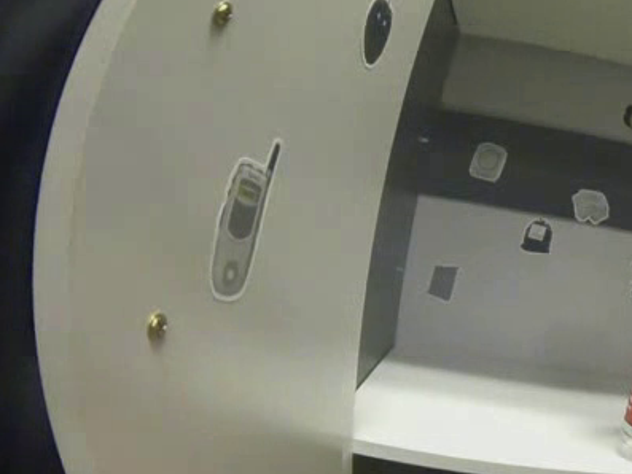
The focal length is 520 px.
Who's closer to the camera, the surface at x=167, y=163 or the surface at x=476, y=326?
the surface at x=167, y=163
Who's closer to the camera, the surface at x=429, y=274 or the surface at x=355, y=143?
the surface at x=355, y=143
Who's closer to the camera, the surface at x=575, y=425 or the surface at x=516, y=293?
the surface at x=575, y=425
